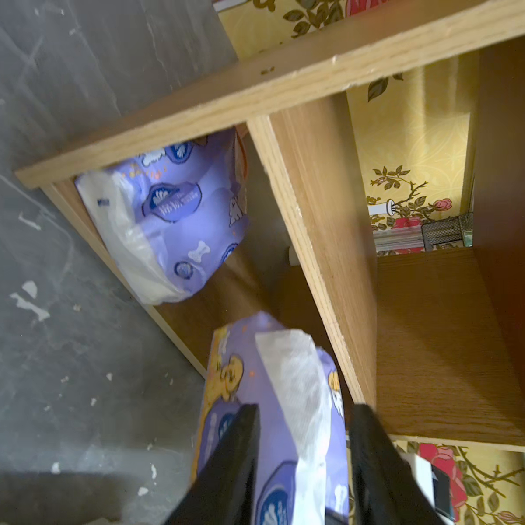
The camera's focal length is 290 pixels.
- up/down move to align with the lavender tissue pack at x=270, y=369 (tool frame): Down: 4.1 centimeters
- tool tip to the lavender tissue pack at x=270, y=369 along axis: 5.9 centimeters
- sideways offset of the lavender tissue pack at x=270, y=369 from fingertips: Left: 1.7 centimeters
